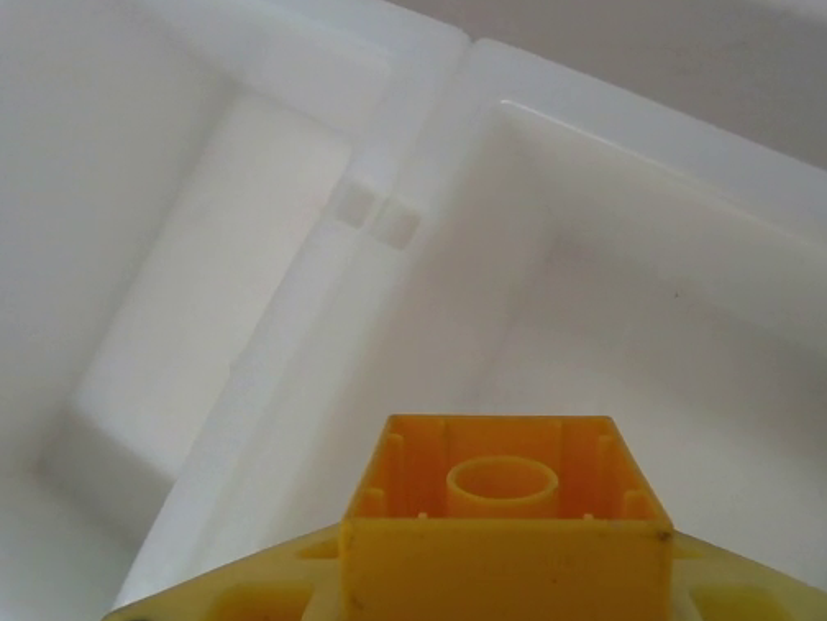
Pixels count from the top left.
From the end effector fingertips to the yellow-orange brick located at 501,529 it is 0.04 m.
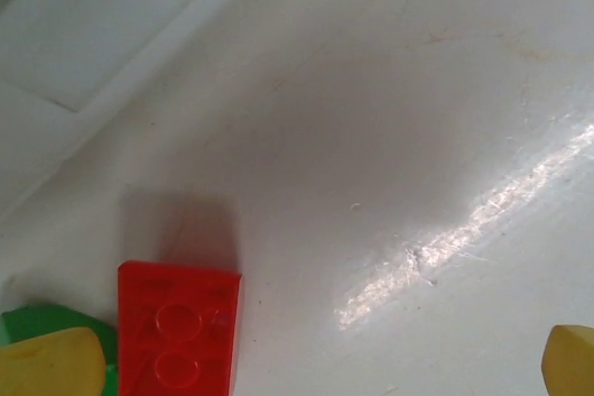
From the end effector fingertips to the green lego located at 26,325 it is 0.10 m.
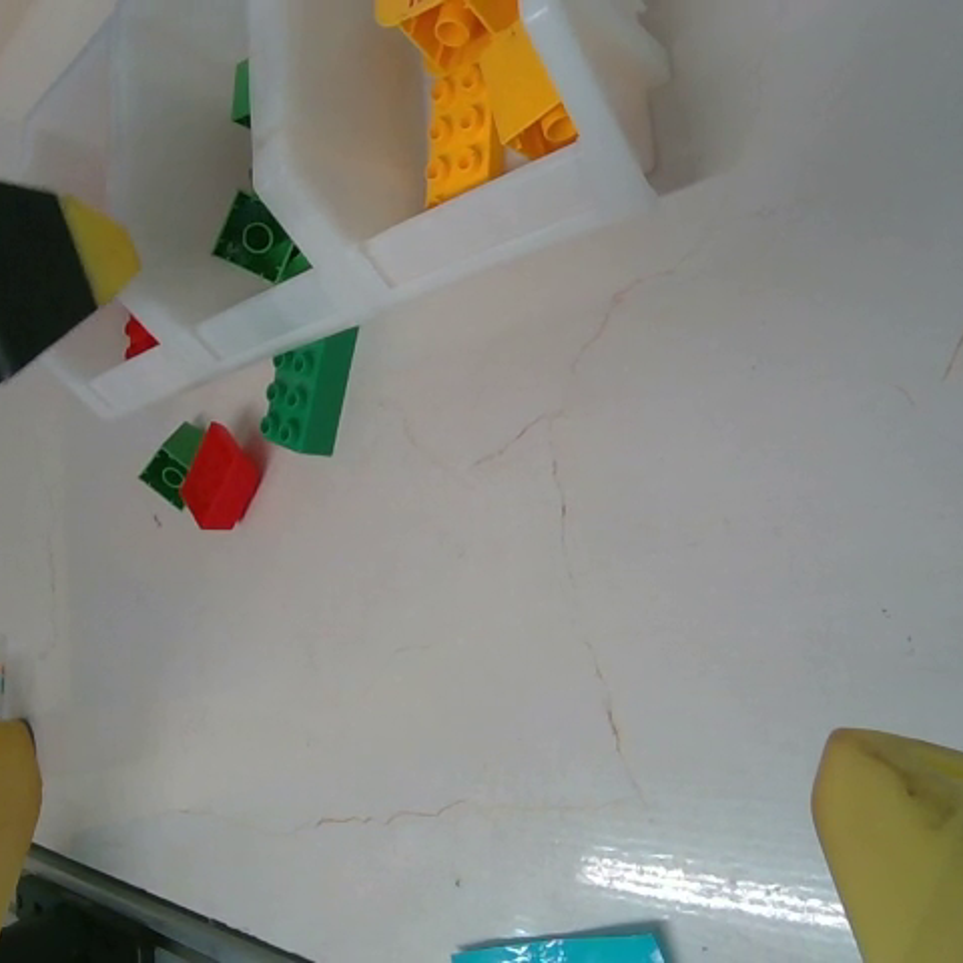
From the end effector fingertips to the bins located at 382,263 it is 0.23 m.
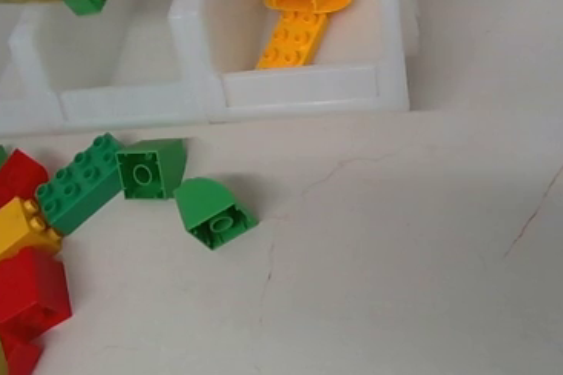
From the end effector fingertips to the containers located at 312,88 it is 0.25 m.
